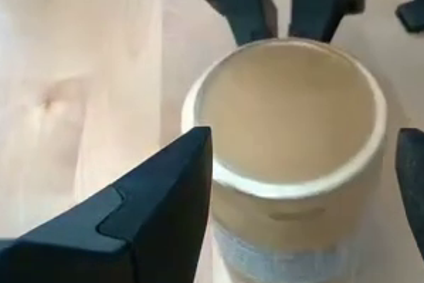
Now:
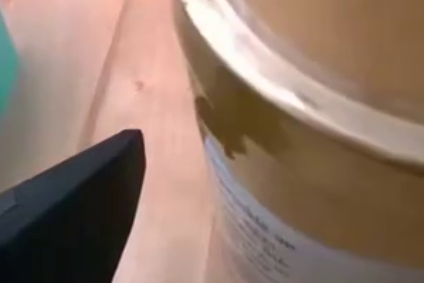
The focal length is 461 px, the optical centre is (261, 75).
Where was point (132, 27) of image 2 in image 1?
hidden
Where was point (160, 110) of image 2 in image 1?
out of view
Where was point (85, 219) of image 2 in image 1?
on the gripper
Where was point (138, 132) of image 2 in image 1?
on the gripper
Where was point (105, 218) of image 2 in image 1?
on the gripper
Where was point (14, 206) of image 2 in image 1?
on the gripper
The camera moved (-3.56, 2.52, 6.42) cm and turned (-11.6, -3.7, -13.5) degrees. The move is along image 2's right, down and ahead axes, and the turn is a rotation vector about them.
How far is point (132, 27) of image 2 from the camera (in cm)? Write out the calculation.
Same point in image 1: hidden, so can't triangulate
Depth by eye ~ 17.8 cm
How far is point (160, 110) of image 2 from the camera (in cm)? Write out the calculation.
Same point in image 1: out of view, so can't triangulate
Depth by eye ~ 15.8 cm
